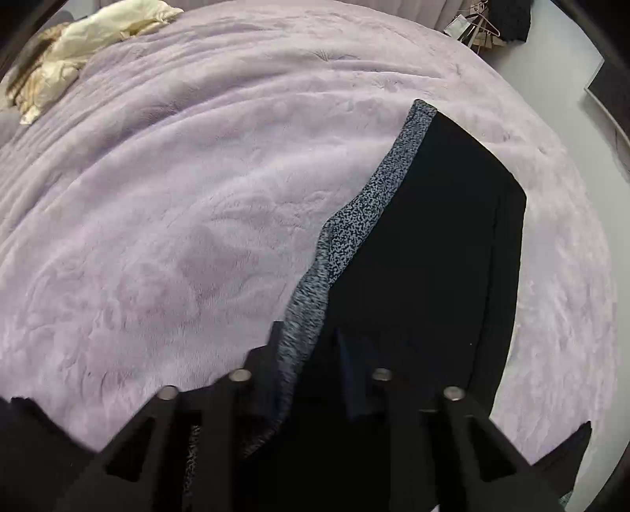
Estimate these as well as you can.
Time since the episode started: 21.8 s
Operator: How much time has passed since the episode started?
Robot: 21.8 seconds have passed since the episode started.
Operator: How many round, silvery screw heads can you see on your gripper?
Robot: There are four round, silvery screw heads on the gripper.
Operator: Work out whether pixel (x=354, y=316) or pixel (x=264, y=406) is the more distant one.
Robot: pixel (x=354, y=316)
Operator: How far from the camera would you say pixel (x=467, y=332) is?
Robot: 0.122 m
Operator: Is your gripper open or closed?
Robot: It is open
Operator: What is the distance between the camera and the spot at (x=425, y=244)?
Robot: 0.131 m
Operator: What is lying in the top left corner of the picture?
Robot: A crumpled pale yellow and brown cloth
